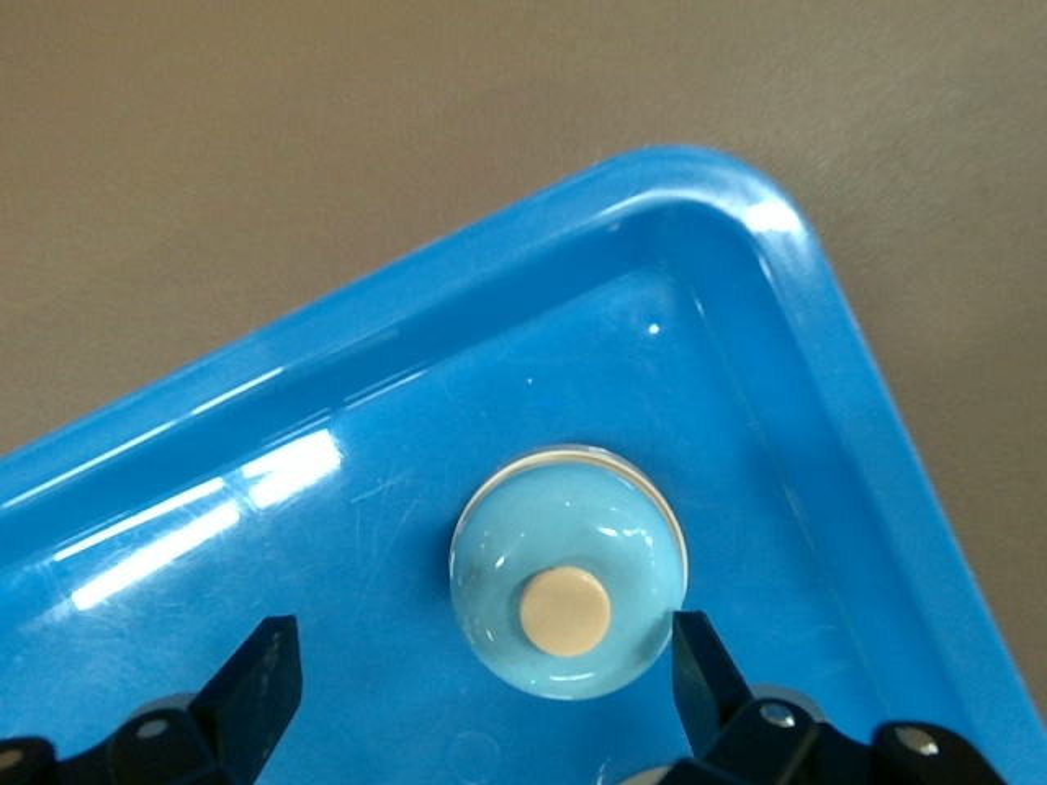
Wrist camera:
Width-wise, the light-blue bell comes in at 5.7 centimetres.
